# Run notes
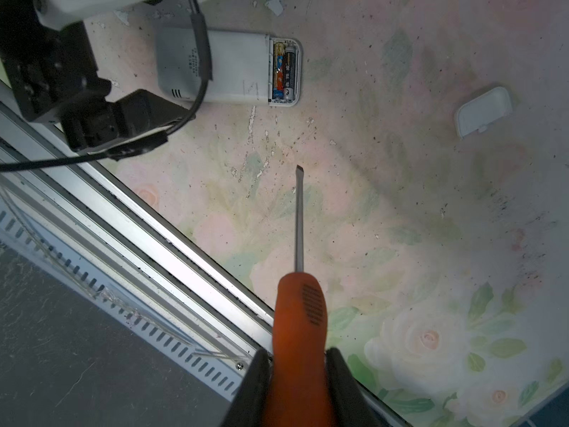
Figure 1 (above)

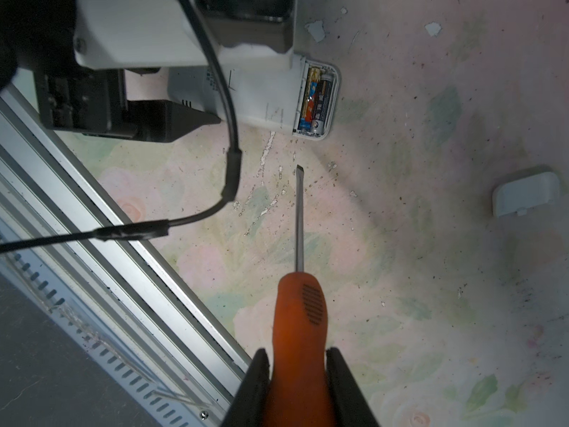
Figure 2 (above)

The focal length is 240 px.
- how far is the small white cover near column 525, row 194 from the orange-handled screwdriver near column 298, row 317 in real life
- 10.2 inches
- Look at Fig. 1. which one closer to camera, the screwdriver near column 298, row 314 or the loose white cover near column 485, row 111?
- the screwdriver
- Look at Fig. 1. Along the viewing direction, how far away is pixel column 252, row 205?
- 10.7 inches
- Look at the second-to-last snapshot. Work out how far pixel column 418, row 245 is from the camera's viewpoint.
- 11.1 inches
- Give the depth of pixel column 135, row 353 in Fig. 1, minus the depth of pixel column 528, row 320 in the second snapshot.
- 2.5 inches
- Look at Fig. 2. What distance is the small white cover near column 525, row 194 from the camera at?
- 8.5 inches
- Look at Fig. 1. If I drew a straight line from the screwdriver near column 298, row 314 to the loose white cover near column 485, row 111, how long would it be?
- 11.6 inches
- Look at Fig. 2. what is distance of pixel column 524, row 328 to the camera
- 9.6 inches
